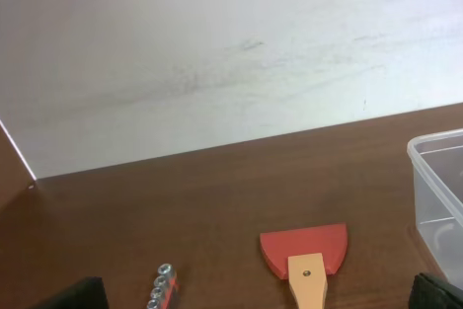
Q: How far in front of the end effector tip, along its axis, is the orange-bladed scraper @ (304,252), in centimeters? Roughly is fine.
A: Around 19 centimeters forward.
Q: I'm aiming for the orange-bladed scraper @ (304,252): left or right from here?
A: Easy: right.
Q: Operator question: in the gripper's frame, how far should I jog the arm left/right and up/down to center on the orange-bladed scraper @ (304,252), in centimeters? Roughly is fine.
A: It's 5 centimeters right and 14 centimeters down in the gripper's frame.
